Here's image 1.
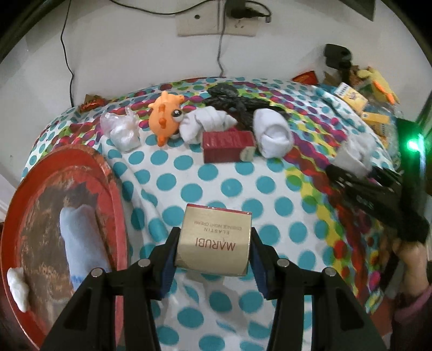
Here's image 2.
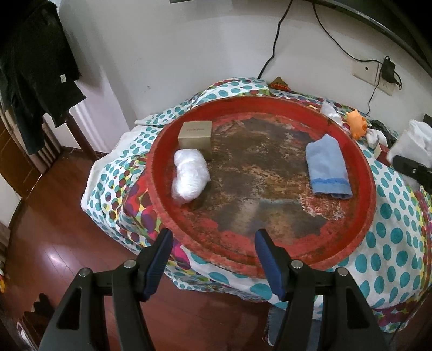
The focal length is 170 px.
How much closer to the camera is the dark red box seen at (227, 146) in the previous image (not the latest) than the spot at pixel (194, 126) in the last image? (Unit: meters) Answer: 0.042 m
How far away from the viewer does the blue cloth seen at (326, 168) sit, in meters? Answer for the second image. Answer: about 0.182 m
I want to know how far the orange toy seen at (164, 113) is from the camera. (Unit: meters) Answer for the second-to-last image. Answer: about 0.185 m
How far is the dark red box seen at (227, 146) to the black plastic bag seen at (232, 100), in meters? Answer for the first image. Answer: about 0.096 m
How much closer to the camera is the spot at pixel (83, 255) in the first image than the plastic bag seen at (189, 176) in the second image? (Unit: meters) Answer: 0.068 m
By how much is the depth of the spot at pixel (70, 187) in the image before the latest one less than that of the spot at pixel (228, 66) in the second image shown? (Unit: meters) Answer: 0.242 m
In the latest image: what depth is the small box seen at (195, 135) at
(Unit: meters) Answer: about 0.213 m
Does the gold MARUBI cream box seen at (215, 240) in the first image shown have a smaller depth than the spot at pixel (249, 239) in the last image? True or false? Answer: true
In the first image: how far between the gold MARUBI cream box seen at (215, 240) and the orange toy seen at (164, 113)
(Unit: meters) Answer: about 0.163 m
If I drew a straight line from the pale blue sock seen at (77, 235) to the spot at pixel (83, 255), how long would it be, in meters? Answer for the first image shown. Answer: about 0.021 m
